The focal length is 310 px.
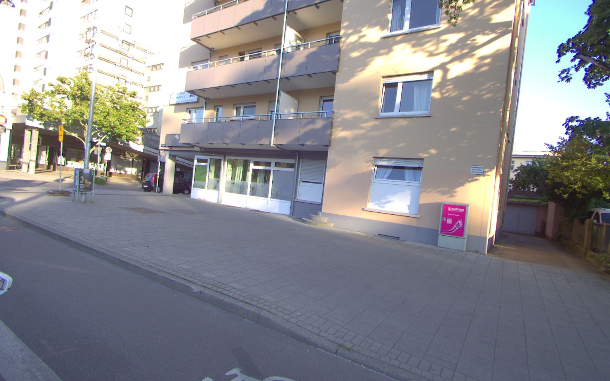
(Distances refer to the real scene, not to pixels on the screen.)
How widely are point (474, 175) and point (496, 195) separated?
38.3 inches

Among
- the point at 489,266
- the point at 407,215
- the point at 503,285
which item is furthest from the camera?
the point at 407,215

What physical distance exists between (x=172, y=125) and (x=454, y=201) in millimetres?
17629

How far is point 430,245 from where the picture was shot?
977cm

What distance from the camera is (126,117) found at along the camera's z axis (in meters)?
31.4

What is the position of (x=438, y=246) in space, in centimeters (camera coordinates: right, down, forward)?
(400, 139, 947)

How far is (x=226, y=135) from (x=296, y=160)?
3637 mm

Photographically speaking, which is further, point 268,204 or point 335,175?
point 268,204

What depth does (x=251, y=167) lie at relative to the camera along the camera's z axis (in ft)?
54.3

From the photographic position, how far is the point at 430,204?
9.98m

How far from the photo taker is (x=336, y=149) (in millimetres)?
11941

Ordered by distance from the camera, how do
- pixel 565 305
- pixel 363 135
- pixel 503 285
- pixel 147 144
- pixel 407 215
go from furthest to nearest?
1. pixel 147 144
2. pixel 363 135
3. pixel 407 215
4. pixel 503 285
5. pixel 565 305

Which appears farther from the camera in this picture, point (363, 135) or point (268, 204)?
point (268, 204)

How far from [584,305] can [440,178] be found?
5.14 meters

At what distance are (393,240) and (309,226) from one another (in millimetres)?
3029

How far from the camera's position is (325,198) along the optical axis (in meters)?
12.1

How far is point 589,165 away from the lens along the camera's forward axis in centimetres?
923

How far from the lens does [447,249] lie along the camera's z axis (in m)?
9.26

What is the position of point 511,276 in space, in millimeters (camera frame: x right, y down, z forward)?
(4431, 1611, 6755)

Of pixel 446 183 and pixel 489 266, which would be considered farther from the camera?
pixel 446 183

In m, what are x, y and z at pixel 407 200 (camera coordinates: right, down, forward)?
(3.39, 0.04, 10.54)

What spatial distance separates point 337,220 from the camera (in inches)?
464

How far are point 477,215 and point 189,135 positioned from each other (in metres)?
14.1
